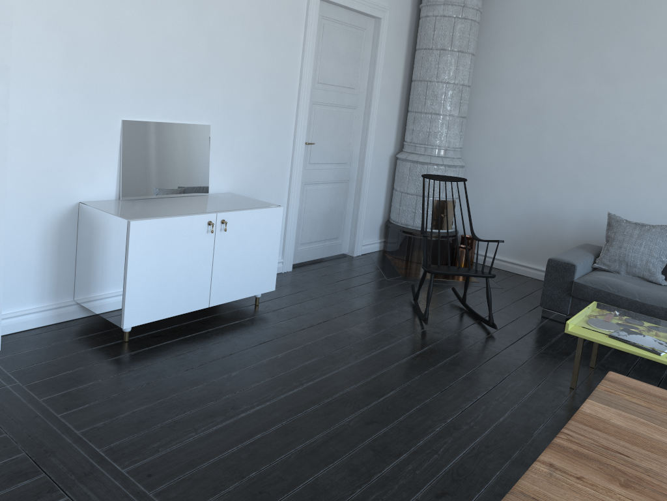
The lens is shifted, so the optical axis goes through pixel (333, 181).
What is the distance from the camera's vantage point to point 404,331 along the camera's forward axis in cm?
393

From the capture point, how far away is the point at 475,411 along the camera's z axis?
294cm

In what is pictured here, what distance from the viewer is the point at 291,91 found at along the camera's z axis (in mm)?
4726

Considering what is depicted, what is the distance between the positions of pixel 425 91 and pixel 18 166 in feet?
12.4

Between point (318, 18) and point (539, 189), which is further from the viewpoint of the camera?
point (539, 189)

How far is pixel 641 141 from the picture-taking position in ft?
16.8

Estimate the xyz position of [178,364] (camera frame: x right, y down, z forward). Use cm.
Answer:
(-84, 98, 310)

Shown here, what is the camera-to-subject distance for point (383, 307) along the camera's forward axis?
4.37m

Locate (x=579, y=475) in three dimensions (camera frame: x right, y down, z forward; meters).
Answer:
(0.55, 0.65, 1.27)

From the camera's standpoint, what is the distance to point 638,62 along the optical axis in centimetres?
510

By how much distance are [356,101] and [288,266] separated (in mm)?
1710

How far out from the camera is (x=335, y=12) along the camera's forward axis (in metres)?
5.08

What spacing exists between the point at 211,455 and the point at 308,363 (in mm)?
1000

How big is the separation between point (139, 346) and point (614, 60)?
182 inches

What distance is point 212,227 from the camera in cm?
356

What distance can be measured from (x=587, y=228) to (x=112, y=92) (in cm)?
432

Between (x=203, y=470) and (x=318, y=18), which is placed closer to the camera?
(x=203, y=470)

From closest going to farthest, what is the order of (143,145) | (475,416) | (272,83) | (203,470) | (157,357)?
1. (203,470)
2. (475,416)
3. (157,357)
4. (143,145)
5. (272,83)

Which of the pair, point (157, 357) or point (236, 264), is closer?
point (157, 357)

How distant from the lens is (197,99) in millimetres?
4000

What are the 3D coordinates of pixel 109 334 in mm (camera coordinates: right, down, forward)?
(-1317, 895, 3377)

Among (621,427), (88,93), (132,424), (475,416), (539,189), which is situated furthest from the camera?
(539,189)

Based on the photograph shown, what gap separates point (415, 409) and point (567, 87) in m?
3.76
